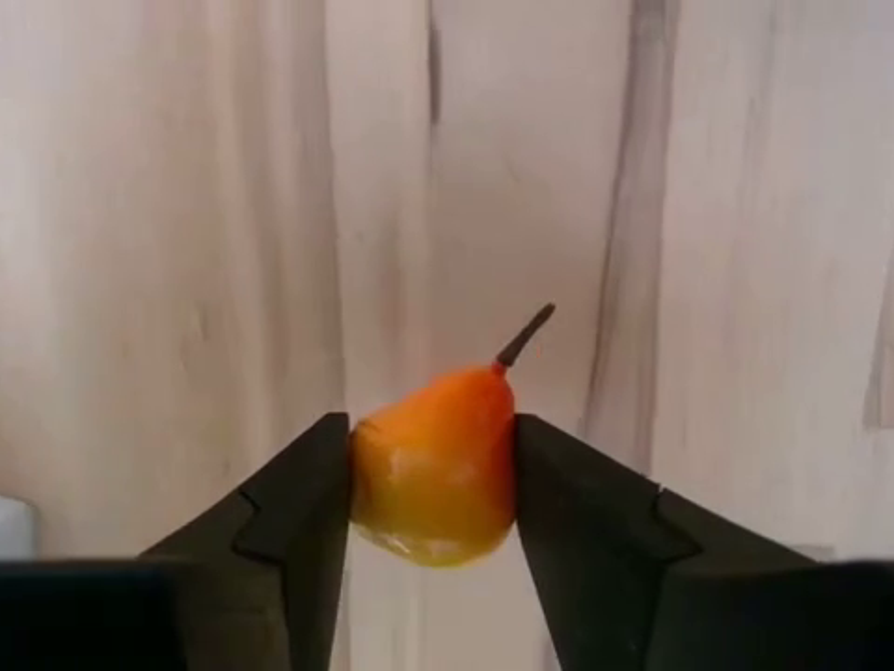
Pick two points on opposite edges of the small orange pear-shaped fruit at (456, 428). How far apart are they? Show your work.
Physical size ~ 2.3 cm
Edges: (373, 413), (512, 439)
Size in pixels = sqrt((512 - 373)**2 + (439 - 413)**2) = 141 px
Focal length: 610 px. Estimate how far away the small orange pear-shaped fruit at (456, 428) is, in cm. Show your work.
Depth = focal length * physical size / size in pixels = 610 * 2.3 / 141 = 10.0 cm
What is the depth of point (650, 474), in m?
0.134
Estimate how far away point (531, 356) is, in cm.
13.1
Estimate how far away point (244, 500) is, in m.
0.072
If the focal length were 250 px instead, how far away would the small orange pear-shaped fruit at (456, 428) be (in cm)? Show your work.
Depth = focal length * physical size / size in pixels = 250 * 2.3 / 141 = 4.1 cm
